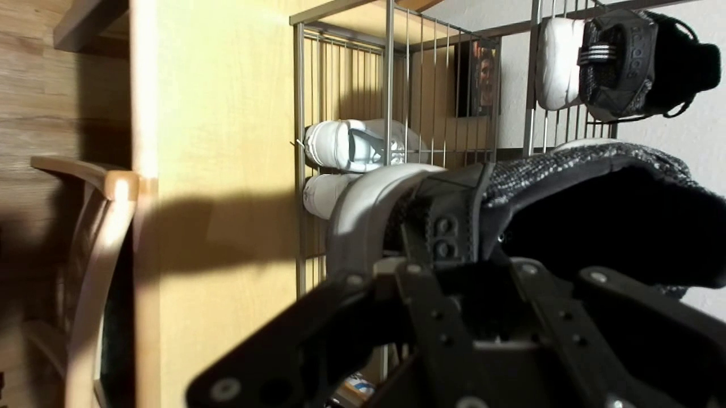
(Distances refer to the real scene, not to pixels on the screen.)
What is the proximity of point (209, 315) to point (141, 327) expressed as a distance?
9.5 cm

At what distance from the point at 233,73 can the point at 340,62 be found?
8.67 inches

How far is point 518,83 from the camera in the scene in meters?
1.073

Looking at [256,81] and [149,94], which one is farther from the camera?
[256,81]

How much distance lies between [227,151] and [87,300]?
0.932ft

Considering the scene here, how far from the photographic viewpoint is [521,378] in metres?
0.087

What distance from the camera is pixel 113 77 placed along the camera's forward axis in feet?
3.951

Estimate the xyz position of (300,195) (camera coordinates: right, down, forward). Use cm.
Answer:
(-11.7, -1.7, 73.8)

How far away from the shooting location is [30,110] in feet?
3.570

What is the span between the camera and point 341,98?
2.603 feet

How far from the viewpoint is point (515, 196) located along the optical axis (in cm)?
15.4

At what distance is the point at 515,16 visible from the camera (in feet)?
3.779

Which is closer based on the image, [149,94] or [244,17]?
[149,94]

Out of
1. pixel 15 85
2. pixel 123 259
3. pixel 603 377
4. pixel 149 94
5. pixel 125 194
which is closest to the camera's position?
pixel 603 377

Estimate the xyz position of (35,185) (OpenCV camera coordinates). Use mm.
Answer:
(-880, -51, 1109)

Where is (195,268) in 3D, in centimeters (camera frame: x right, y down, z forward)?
(-25.9, 9.7, 63.3)

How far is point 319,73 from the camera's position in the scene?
75.1cm

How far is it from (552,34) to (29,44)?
4.189ft

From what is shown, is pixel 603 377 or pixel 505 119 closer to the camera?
pixel 603 377

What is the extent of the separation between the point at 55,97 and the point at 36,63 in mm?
89

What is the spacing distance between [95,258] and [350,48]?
0.563 m

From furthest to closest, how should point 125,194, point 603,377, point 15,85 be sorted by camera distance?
1. point 15,85
2. point 125,194
3. point 603,377

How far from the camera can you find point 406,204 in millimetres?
172
